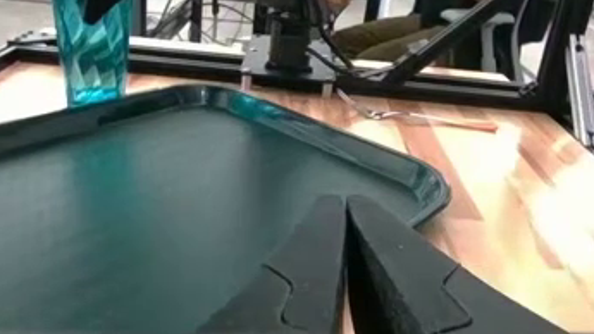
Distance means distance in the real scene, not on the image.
> Can you estimate how far the point at (446, 116) is from the point at (133, 212)? Spell it out.
Four hundred twenty-eight millimetres.
> Judging from the image, how far is the point at (240, 68) from the point at (243, 62)? Spell it out.
Eighteen millimetres.
> closer to camera: the point at (133, 212) or the point at (446, 116)?
The point at (133, 212).
